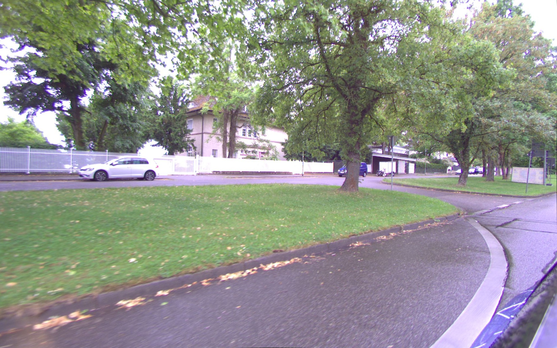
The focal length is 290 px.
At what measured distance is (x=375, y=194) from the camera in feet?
41.2

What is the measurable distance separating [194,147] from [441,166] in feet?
213

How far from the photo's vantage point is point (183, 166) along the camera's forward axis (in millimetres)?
24861

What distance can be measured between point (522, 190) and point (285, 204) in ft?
74.5

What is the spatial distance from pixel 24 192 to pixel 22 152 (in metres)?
12.0

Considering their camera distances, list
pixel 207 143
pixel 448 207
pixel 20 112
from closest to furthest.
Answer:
pixel 448 207 → pixel 20 112 → pixel 207 143

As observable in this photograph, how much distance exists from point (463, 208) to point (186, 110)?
2672cm

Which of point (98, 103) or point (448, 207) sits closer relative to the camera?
point (448, 207)

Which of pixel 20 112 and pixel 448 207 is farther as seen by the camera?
pixel 20 112

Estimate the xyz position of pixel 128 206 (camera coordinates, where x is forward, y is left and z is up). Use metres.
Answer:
(7.42, 3.76, -0.89)

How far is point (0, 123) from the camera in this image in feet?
104

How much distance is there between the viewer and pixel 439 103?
9.74m

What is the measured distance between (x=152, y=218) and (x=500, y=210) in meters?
13.0

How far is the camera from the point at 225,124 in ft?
94.8

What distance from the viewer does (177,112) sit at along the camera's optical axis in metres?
31.1

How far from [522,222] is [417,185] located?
42.8 feet

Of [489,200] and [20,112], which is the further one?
[20,112]

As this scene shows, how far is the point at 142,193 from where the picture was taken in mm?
9672

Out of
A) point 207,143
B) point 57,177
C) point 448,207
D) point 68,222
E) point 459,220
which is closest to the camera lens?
point 68,222

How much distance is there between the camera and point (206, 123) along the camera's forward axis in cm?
3398

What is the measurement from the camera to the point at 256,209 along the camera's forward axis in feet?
26.5

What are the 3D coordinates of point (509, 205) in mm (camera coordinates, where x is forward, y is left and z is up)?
(13326, -10869, -1530)

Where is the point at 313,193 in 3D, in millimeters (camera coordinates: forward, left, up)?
(11449, -1546, -887)
